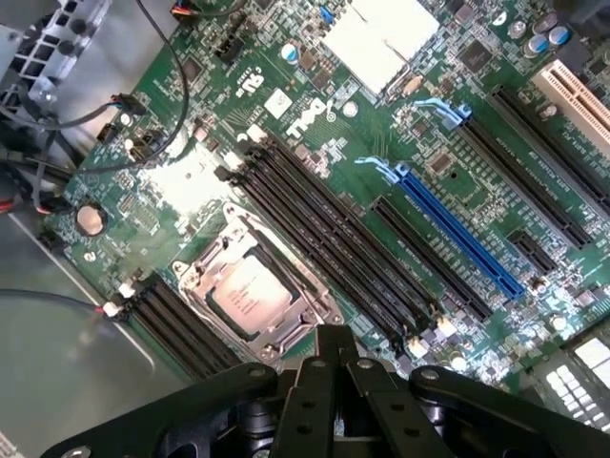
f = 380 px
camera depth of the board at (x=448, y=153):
20.1 cm
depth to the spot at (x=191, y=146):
23.3 cm
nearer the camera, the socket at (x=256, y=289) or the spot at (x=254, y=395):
the spot at (x=254, y=395)
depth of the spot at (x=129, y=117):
23.5 cm
